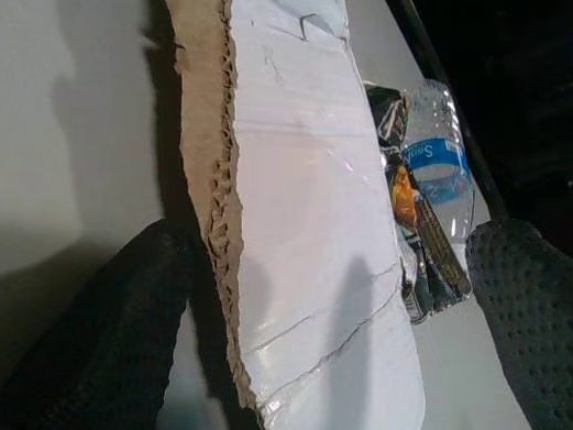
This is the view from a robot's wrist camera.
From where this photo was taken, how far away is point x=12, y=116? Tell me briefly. The depth is 3.2in.
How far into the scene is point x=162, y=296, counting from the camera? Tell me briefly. That's 3.0in.
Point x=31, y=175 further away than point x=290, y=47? nope
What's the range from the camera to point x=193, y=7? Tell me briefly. It's roughly 3.9in from the lens.
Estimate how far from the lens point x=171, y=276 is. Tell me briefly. 3.1in from the camera.
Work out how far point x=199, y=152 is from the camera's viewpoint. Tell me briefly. I'd estimate 3.7in.
